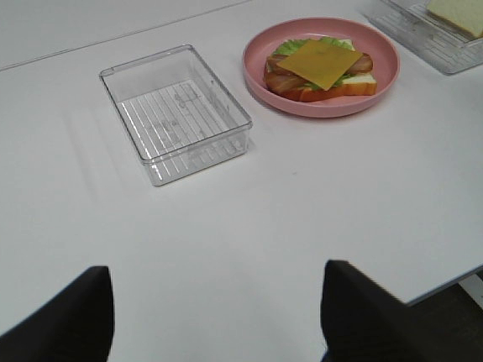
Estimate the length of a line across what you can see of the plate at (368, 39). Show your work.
Real size: about 20.5 cm
Edge pixels: (243, 67), (399, 67)
Apparent size = 399 - 243 = 156 px
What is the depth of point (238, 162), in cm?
49.3
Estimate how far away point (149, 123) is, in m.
0.550
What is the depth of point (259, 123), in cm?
53.6
